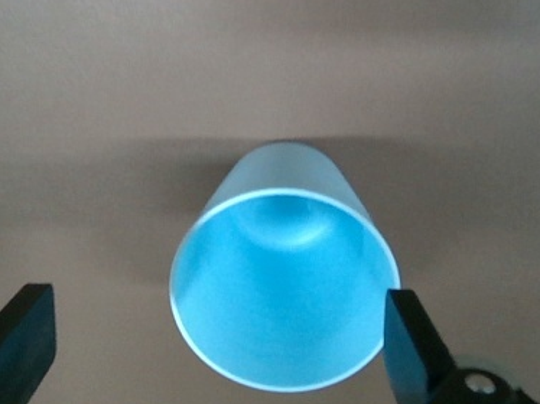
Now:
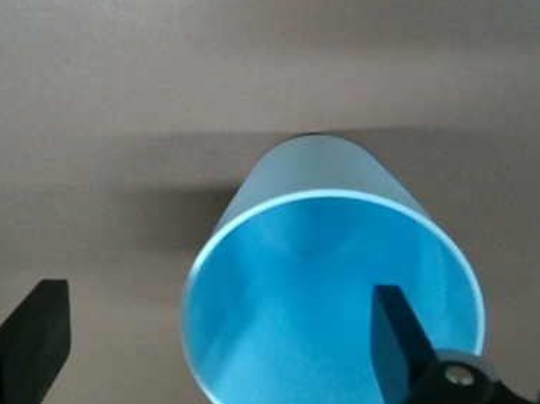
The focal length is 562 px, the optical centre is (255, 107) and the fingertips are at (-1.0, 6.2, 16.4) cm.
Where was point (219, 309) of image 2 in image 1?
[200, 279]
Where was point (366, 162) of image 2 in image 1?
[325, 167]
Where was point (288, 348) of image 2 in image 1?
[253, 313]
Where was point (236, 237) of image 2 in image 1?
[215, 222]
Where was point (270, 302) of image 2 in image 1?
[242, 276]
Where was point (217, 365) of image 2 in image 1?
[196, 322]
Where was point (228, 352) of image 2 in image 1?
[206, 313]
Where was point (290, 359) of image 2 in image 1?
[255, 322]
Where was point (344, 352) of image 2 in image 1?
[299, 318]
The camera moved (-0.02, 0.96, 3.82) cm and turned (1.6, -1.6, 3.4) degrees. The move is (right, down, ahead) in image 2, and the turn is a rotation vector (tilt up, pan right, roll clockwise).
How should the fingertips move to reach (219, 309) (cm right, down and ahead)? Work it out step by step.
Same point in image 1: (200, 279)
Lens distortion: small, but the parallax is too slight for a reliable depth
Depth by eye: about 17.2 cm
Right of the camera = (x - centre x) * depth / focal length = (219 - 255) * 17.2 / 562 = -1.1 cm
Down from the camera = (y - centre y) * depth / focal length = (309 - 107) * 17.2 / 562 = 6.2 cm
Offset = (right, down, depth) - fingertips = (-1.1, 6.2, 17.2) - (-1.0, 6.2, 16.4) = (-0.1, 0.0, 0.8) cm
Between the fingers? maybe
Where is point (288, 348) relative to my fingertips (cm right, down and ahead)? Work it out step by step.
Same point in image 1: (253, 313)
Lens distortion: small
Without the rotation = (253, 313) rotated by (-1.6, 1.6, -3.4) degrees = (282, 330)
Shift in y = 330 - 348 = -18 px
Pixels from centre = 330 - 107 = 223 px
Depth = (focal length * move down - pixels from centre * move ahead) / shift = (562 * 0.96 - 223 * 3.82) / (-18) = (539.52 - 851.86) / (-18) = -312.34 / (-18) = 17.4 cm
Right of the camera = (x - centre x) * depth / focal length = (288 - 255) * 17.4 / 562 = 1.0 cm
Down from the camera = (y - centre y) * depth / focal length = (348 - 107) * 17.4 / 562 = 7.5 cm
Offset = (right, down, depth) - fingertips = (1.0, 7.5, 17.4) - (-1.0, 6.2, 16.4) = (2.0, 1.3, 1.0) cm
Between the fingers? maybe
